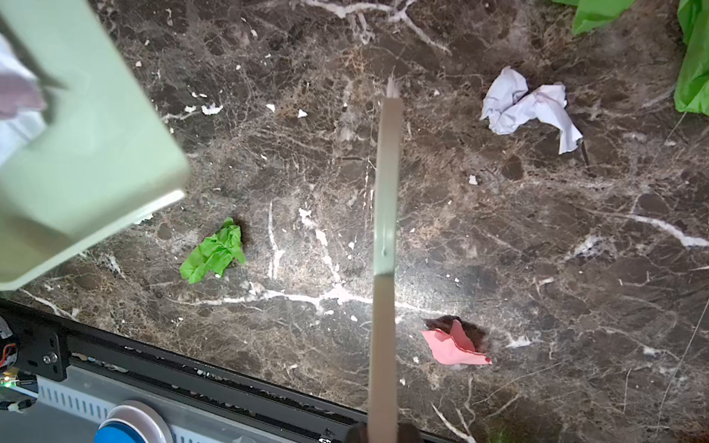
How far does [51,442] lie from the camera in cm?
50.1

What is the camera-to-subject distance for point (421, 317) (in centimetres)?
31.3

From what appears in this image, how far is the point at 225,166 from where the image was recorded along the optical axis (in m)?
0.340

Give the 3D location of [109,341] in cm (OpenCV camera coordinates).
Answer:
(-28.5, 13.3, 43.5)

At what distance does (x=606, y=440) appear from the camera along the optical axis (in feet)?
0.930

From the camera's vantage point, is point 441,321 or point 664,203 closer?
point 664,203

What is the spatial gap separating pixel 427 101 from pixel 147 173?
0.685 ft

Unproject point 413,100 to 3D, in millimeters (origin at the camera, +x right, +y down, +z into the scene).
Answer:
(46, -86, 280)

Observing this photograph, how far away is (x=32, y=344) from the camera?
46.0 cm

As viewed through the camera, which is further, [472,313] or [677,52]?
[472,313]

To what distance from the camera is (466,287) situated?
11.63 inches

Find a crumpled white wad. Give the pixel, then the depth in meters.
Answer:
(529, 107), 0.238 meters

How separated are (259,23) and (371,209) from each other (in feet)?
0.548

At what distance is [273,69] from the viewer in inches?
12.13

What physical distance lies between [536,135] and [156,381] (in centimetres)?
46.5

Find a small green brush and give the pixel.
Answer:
(385, 212)

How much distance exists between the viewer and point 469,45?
26.1 centimetres

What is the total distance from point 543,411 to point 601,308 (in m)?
0.100

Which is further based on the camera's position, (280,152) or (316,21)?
(280,152)
